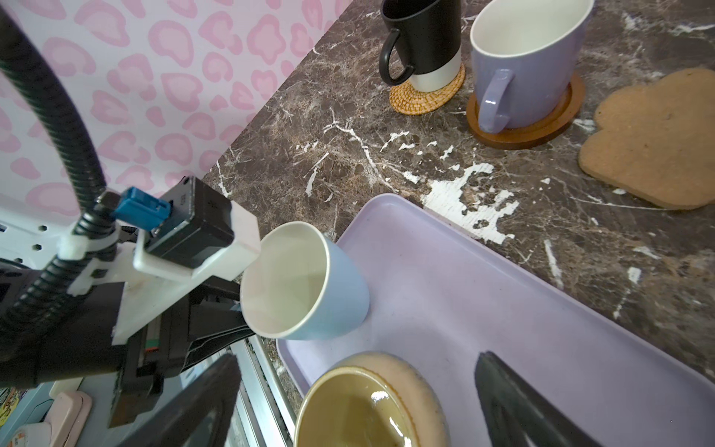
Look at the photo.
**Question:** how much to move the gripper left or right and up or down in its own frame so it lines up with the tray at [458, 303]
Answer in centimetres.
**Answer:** Right 9.9 centimetres; down 8.1 centimetres

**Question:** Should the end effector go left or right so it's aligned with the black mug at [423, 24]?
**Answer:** Right

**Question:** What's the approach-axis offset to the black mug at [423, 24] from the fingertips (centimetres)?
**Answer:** Approximately 26.7 centimetres

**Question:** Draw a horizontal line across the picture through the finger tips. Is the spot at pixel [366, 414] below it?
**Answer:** Yes

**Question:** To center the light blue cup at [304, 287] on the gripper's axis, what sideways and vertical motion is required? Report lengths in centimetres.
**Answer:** Left 5.0 centimetres; down 8.5 centimetres

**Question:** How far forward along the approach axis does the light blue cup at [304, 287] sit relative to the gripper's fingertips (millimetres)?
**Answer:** Approximately 143 millimetres

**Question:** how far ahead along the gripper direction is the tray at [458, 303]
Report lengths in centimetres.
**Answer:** Approximately 11.5 centimetres

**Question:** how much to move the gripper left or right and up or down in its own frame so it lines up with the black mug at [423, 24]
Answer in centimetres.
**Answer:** Right 7.7 centimetres; up 14.5 centimetres

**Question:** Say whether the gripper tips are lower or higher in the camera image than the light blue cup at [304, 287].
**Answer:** Lower

